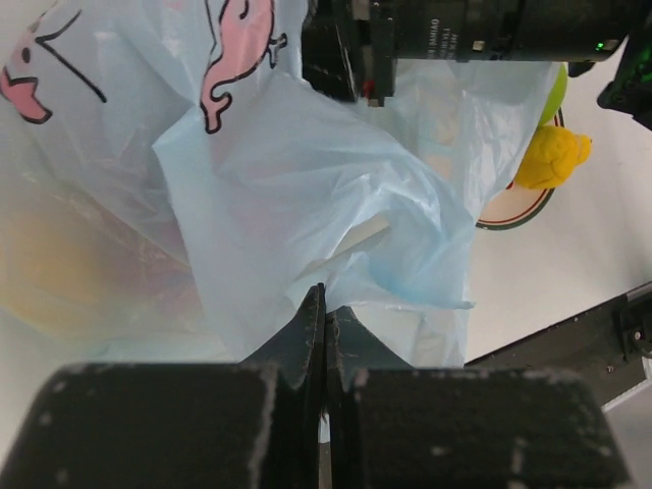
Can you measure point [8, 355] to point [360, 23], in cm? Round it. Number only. 29
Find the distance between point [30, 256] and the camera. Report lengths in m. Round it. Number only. 0.26
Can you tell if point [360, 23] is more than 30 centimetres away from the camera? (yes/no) no
